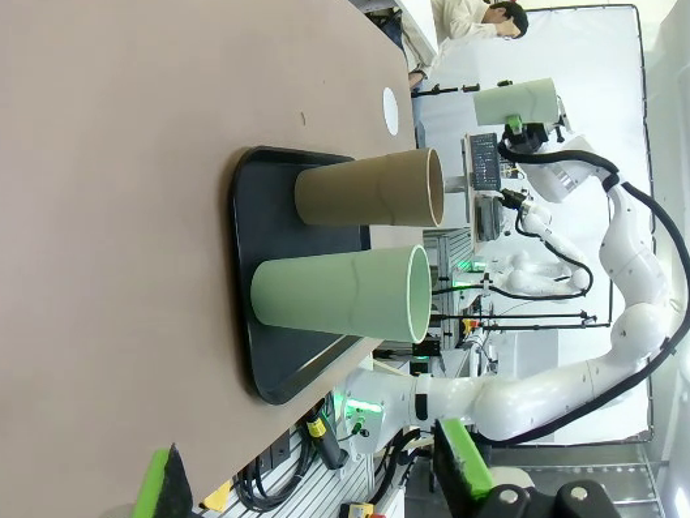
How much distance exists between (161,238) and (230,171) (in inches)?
4.38

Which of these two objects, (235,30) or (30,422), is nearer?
(30,422)

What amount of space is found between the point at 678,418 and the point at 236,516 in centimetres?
399.8

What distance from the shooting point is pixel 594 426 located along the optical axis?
8.380ft

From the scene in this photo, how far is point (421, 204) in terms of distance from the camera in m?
0.467

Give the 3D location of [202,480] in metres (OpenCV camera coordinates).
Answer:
(-0.122, 0.195, 0.370)

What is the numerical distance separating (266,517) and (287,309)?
0.491 metres

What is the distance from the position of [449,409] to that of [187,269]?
0.691 meters

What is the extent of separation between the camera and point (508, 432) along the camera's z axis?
0.846 meters

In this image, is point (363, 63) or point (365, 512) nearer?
point (363, 63)

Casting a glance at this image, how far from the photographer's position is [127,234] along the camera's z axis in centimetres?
30.5

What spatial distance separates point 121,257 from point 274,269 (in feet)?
0.550

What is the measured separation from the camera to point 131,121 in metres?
0.306

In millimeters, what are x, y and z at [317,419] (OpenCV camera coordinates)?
(-46, 282, 801)

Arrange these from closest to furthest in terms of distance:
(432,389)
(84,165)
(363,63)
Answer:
(84,165) < (363,63) < (432,389)

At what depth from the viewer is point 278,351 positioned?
19.52 inches

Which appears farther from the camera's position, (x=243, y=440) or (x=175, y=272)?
(x=243, y=440)

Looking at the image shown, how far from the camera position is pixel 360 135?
2.453 ft

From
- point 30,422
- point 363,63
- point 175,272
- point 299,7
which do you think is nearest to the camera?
point 30,422

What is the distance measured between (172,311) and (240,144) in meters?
0.178

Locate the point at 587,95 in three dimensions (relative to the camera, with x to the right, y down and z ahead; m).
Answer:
(1.540, -1.023, 2.603)

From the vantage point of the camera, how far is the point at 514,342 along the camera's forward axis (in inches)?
105.82

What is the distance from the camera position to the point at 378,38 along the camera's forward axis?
87.4 centimetres
